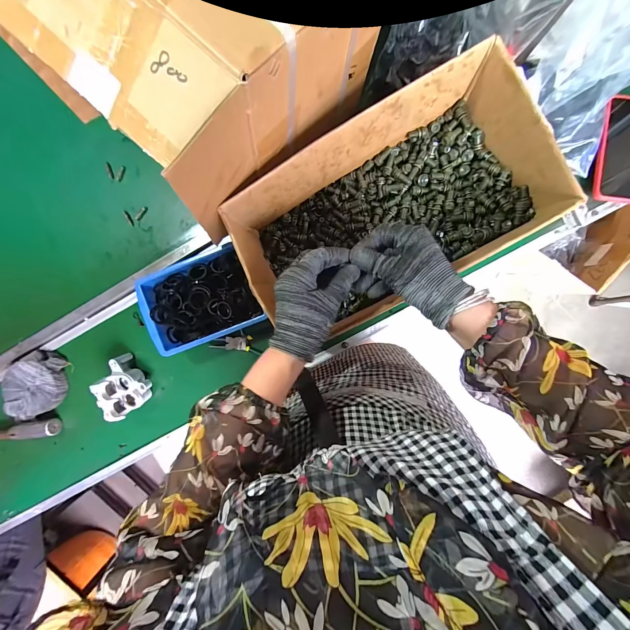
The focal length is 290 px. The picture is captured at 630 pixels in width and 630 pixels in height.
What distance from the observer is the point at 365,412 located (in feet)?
1.160

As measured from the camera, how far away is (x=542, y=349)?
25.8 cm

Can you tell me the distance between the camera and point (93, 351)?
574 millimetres

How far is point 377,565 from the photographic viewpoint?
162mm

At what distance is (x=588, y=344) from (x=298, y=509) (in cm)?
148.5

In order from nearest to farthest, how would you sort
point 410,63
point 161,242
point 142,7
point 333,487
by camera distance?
point 333,487 < point 142,7 < point 410,63 < point 161,242

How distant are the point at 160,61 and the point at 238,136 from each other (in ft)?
0.288

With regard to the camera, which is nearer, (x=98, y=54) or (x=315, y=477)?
(x=315, y=477)

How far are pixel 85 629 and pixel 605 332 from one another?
1617mm

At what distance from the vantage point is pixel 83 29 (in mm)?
284

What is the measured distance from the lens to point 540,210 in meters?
0.388

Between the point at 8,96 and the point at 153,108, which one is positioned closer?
the point at 153,108

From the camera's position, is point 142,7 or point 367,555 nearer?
point 367,555

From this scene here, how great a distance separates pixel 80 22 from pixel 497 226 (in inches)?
20.66

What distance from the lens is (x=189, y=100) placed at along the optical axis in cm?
27.8

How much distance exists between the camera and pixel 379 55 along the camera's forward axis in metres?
0.467

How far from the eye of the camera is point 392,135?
16.42 inches

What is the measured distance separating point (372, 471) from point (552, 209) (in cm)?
38.9

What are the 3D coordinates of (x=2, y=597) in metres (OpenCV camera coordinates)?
(-0.803, 0.726, 0.750)

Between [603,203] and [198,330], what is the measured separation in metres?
0.710

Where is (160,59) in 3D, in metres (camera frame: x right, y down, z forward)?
(-0.145, -0.240, 0.274)

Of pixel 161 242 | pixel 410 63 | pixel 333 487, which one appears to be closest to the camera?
pixel 333 487

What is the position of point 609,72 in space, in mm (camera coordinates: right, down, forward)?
(399, -329, 395)
